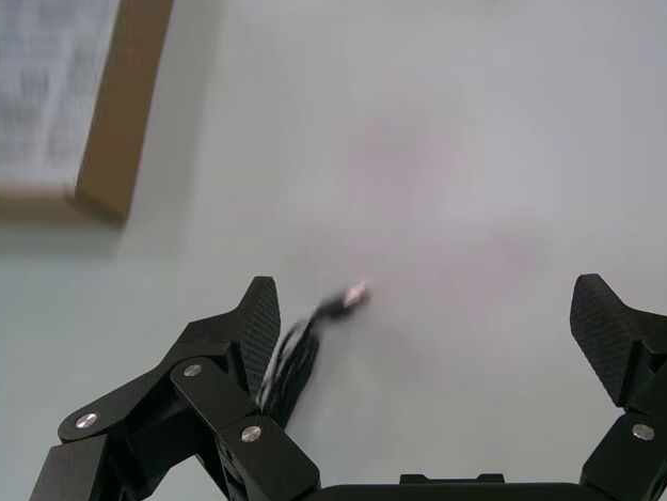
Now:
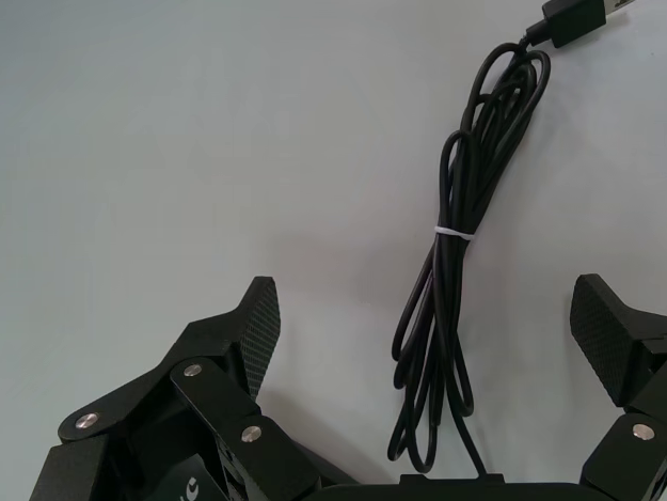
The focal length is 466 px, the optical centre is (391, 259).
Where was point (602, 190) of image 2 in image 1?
[380, 421]
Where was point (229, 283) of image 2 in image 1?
hidden
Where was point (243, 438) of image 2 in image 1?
on the gripper
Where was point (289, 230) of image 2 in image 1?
hidden
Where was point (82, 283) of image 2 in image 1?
[18, 482]
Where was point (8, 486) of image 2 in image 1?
out of view
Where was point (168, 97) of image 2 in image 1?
[108, 343]
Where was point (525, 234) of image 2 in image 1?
[336, 448]
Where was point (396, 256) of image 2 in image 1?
hidden
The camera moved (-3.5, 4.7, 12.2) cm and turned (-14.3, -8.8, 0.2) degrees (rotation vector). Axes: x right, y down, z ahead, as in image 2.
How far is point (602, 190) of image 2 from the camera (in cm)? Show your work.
In image 1: (380, 421)
Lens distortion: small
With the camera's turn undone = (380, 421) rotated by (14.3, 8.8, -0.2) degrees = (451, 299)
Shift in x = 451 - 602 = -151 px
Pixels from centre = 451 - 391 = 60 px
Depth = (focal length * move right - pixels from centre * move ahead) / shift = (466 * (-3.5) - 60 * 12.2) / (-151) = (-1631 - 732) / (-151) = -2363 / (-151) = 15.6 cm
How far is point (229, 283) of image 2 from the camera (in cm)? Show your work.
In image 1: hidden, so can't triangulate
Estimated depth ≈ 19.0 cm
